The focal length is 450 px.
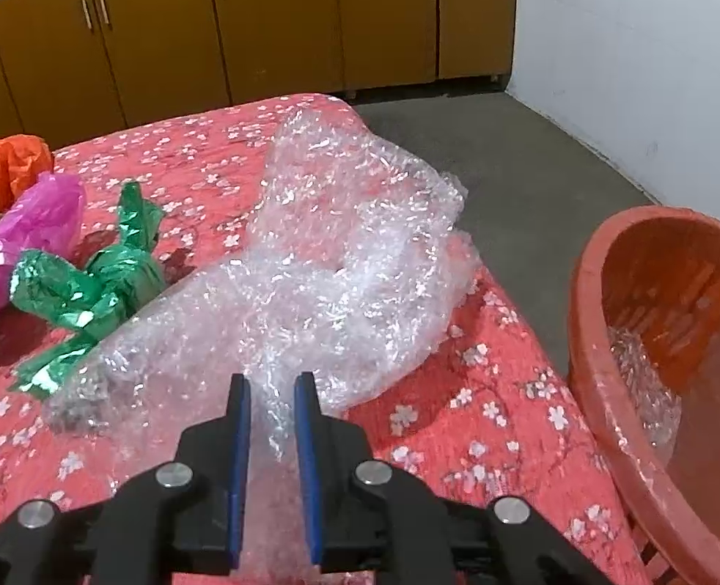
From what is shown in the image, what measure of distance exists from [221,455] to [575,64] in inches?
67.39

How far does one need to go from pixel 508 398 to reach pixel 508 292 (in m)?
0.81

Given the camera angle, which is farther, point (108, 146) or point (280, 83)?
point (280, 83)

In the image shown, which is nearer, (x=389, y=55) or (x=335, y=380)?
(x=335, y=380)

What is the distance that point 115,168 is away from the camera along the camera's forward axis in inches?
12.21

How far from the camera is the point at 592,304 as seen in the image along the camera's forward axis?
20.6 centimetres

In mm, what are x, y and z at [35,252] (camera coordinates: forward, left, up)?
(166, 147, 18)

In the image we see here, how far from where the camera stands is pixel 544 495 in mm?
142

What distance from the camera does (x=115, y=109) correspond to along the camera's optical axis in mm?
1284

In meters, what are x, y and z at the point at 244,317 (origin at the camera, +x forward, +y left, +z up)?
(0.125, 0.033, -0.007)

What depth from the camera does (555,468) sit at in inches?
5.88

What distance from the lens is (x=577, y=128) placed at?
4.772 feet

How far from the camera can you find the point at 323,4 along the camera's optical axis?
1294 millimetres

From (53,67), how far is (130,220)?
1441 mm

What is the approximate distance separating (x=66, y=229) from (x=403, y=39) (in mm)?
1581

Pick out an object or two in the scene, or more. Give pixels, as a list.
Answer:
- orange basket (715, 386)

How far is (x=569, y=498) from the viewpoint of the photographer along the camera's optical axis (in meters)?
0.14

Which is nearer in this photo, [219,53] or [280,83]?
[219,53]
